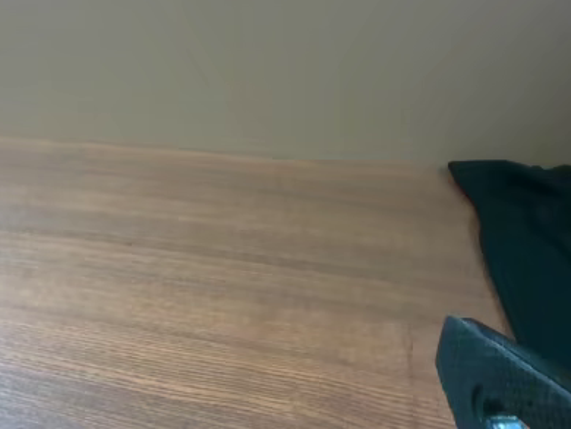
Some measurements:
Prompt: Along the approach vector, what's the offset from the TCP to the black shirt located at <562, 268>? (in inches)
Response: 9.8 in.

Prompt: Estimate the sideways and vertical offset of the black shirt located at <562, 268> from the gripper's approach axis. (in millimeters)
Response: Right: 282 mm / down: 169 mm.

